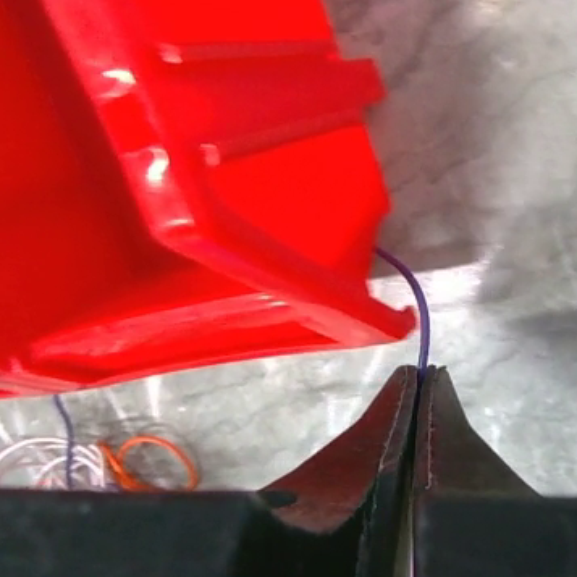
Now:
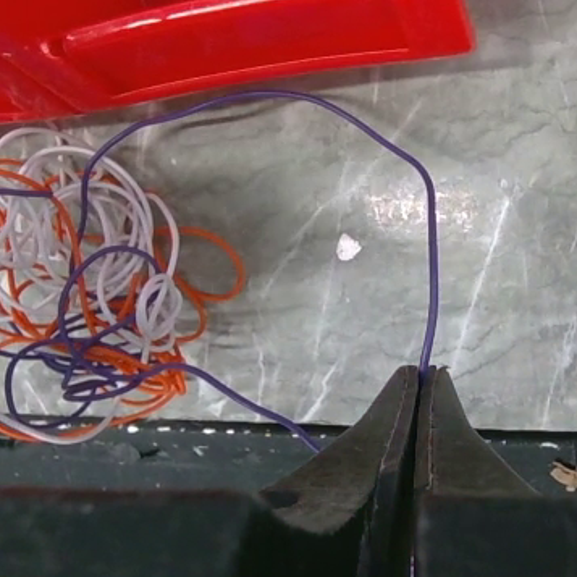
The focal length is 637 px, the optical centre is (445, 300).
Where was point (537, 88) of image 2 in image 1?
[497, 316]
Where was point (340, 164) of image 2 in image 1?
[325, 403]
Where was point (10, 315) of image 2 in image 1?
hidden
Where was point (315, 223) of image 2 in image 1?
hidden
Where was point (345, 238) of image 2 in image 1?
hidden
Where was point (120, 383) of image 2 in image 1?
out of view
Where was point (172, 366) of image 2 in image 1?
out of view
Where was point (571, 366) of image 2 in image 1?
out of view
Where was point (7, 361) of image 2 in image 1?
out of view
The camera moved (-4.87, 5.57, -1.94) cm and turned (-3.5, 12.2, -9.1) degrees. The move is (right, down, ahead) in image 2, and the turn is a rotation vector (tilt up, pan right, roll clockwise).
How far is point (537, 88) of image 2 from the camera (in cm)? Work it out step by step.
In image 1: (497, 316)
Lens distortion: small
Corrected for the turn = (497, 316) rotated by (3.5, -12.2, 9.1) degrees = (361, 274)
Disparity in y = 274 − 88 = 186 px
Pixels from centre = 274 − 300 = -26 px
Depth = (focal length × move down − pixels from centre × move ahead) ÷ disparity = (637 × 5.57 − (-26) × (-1.94)) ÷ 186 = (3548.09 − 50.44) ÷ 186 = 3497.65 ÷ 186 = 18.8 cm
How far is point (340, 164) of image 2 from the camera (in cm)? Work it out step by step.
In image 1: (325, 403)
Lens distortion: small
Corrected for the turn = (325, 403) rotated by (3.5, -12.2, 9.1) degrees = (165, 336)
Disparity in x = 165 − 340 = -175 px
Pixels from centre = 165 − 445 = -280 px
Depth = (focal length × move right − pixels from centre × move ahead) ÷ disparity = (637 × (-4.87) − (-280) × (-1.94)) ÷ (-175) = (-3102.19 − 543.2) ÷ (-175) = -3645.39 ÷ (-175) = 20.8 cm
